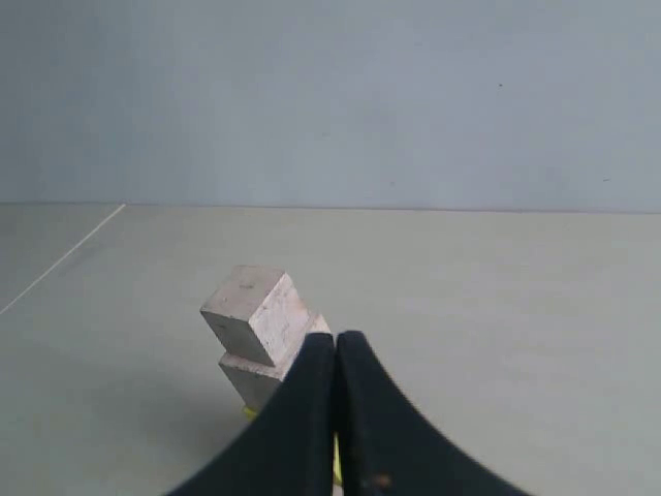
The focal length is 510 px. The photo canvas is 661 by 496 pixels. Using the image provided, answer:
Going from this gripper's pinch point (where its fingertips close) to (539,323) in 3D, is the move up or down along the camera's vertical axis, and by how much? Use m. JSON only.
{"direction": "down", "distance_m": 0.059}

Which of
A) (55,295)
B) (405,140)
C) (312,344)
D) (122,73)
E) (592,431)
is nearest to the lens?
(312,344)

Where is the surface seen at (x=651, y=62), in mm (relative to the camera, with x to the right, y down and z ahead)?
(289, -147, 460)

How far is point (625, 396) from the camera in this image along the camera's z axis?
40.9cm

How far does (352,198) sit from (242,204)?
0.710 ft

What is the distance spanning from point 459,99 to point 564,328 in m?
0.261

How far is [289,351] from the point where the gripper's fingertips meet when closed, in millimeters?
182

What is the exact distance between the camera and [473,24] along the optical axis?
504 millimetres

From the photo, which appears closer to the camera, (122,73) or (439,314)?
(439,314)

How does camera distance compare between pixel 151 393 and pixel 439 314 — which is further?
pixel 151 393

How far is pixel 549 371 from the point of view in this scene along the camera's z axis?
0.446 meters

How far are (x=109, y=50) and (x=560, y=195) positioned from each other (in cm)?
64.6

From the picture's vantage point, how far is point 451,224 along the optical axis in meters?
0.648

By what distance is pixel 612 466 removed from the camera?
1.216 ft

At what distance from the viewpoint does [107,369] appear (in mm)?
638

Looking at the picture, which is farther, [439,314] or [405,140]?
[405,140]

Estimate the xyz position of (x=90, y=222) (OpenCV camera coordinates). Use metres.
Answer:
(-0.468, -0.008, 1.007)

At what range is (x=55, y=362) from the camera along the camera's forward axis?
2.245 feet

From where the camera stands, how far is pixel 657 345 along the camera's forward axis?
1.425 ft

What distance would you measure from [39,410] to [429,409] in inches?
18.50

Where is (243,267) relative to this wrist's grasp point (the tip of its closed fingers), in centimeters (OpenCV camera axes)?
(-5.4, -0.9, 19.0)

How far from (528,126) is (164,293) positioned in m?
0.524

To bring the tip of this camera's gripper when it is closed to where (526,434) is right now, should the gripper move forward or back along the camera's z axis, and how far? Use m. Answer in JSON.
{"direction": "forward", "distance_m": 0.289}

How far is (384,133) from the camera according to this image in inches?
25.05

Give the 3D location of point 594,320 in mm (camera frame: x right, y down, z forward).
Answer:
(245, 87, 473)

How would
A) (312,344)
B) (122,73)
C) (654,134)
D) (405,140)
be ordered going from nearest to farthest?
(312,344) → (654,134) → (405,140) → (122,73)

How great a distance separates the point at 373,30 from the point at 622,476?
0.462 metres
